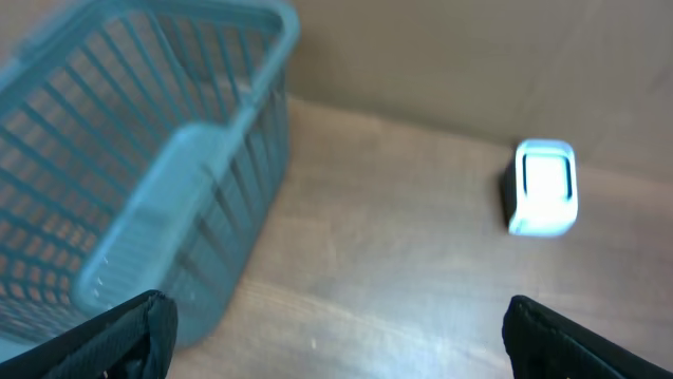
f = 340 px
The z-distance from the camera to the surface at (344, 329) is 48.6 centimetres.
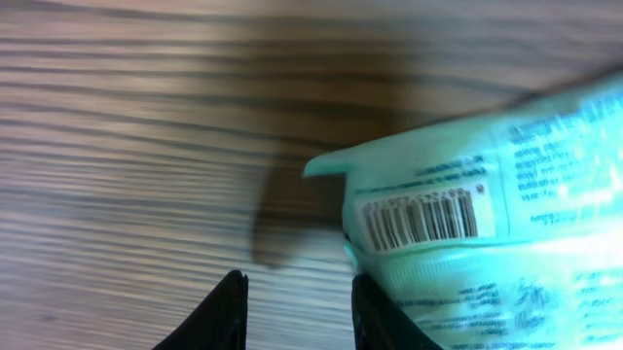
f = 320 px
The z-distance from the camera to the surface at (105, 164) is 10.3 centimetres.
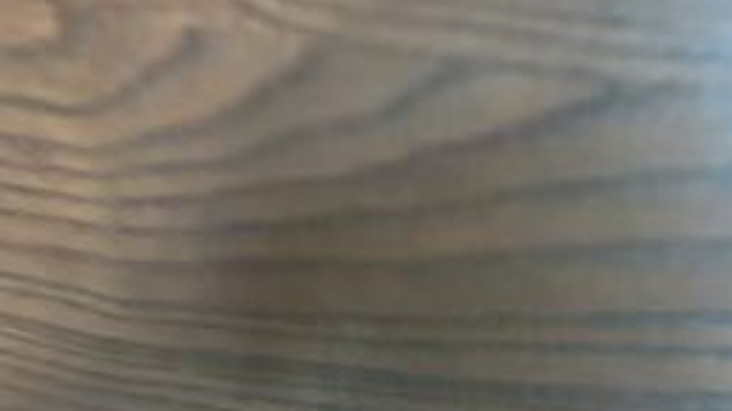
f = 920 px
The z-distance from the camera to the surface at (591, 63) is 20.1 centimetres.
